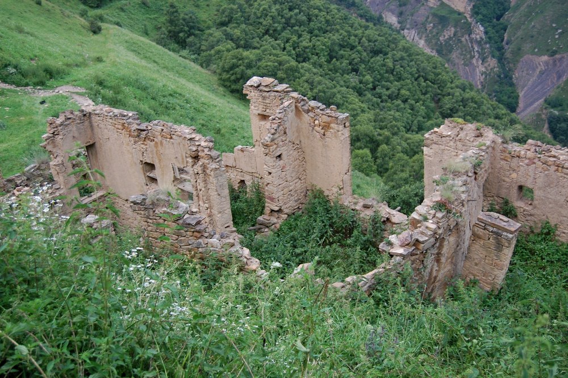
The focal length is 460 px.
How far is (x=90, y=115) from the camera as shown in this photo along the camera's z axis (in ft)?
35.4

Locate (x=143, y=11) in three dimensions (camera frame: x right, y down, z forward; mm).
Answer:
(-12533, -15850, 41000)

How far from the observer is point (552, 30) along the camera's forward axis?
6178cm

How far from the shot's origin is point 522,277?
7.62 m

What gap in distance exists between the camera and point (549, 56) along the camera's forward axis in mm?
60781

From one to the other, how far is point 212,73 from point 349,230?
25226mm

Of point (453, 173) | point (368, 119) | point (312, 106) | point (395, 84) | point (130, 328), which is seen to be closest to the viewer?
point (130, 328)

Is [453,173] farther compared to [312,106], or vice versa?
[312,106]

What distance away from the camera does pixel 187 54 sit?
35.2 metres

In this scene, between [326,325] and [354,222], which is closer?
[326,325]

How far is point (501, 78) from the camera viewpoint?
65125 mm

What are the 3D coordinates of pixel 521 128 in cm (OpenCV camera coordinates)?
(539, -138, 1046)

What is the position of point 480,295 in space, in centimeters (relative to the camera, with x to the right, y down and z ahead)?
(287, 156, 673)

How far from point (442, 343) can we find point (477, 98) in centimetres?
3642

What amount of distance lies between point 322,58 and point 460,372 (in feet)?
106

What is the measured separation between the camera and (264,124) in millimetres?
10992

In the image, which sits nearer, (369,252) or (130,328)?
(130,328)

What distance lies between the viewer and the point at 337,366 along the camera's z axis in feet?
12.0

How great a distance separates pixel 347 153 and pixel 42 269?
709cm

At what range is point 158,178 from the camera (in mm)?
10203

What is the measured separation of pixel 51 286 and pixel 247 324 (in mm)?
1489

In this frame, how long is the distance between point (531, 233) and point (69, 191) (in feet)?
32.5

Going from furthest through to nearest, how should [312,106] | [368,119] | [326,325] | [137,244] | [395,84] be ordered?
[395,84]
[368,119]
[312,106]
[137,244]
[326,325]
